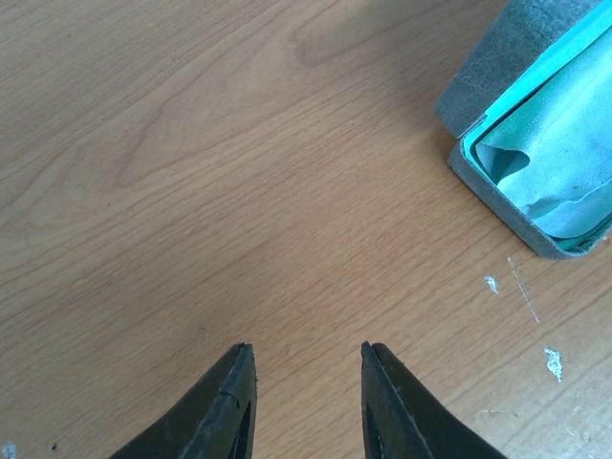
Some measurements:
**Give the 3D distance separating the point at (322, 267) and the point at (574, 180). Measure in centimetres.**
11.5

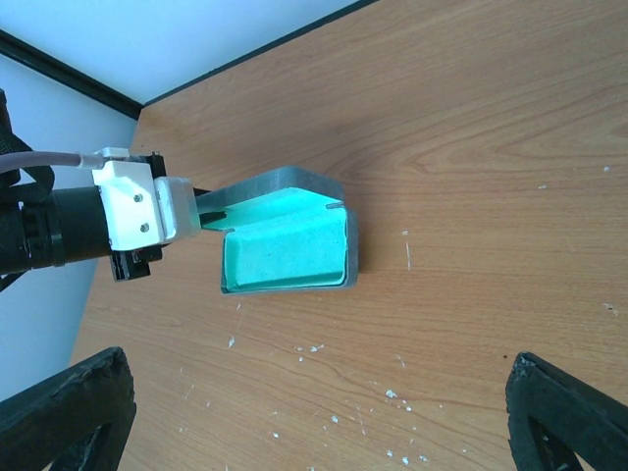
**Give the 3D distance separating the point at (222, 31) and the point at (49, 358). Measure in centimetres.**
64.9

